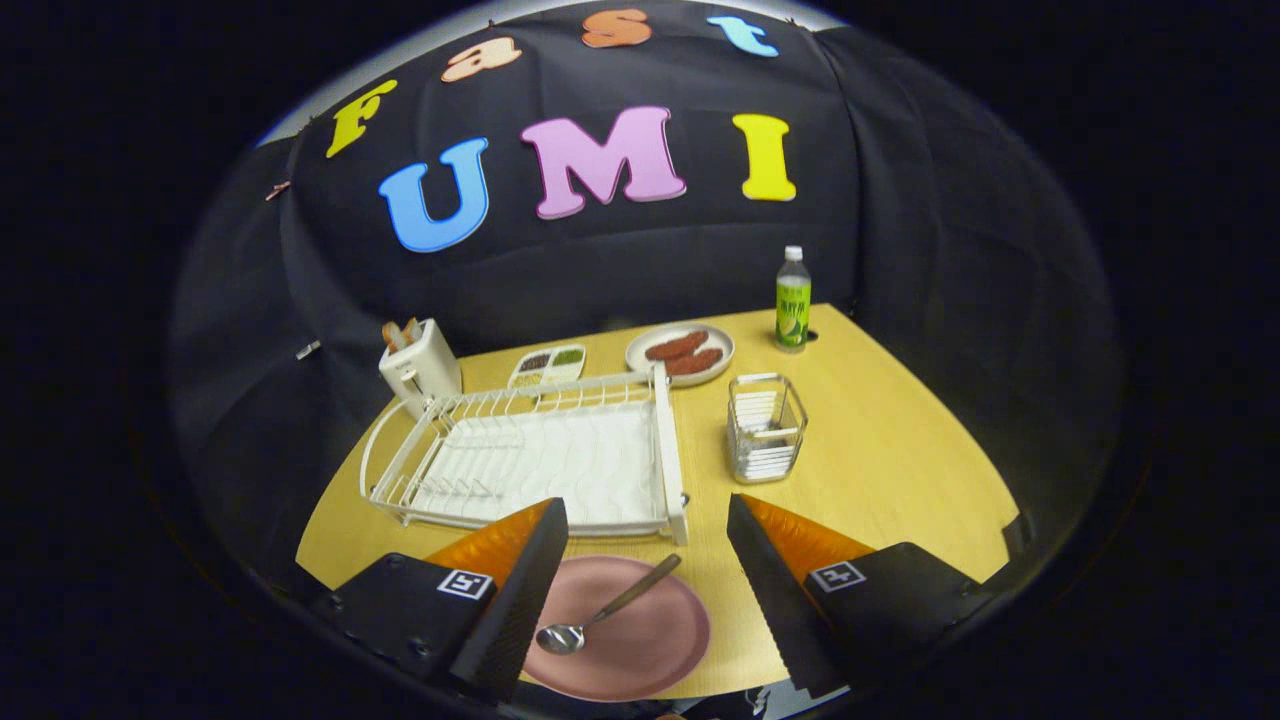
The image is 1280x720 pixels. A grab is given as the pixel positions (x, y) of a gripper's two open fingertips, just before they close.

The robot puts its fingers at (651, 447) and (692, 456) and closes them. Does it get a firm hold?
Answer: Yes

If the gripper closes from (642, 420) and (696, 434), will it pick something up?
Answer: Yes

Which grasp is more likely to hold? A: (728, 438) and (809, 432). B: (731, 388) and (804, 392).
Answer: A

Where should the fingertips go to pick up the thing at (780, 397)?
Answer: [[727, 428], [807, 431]]

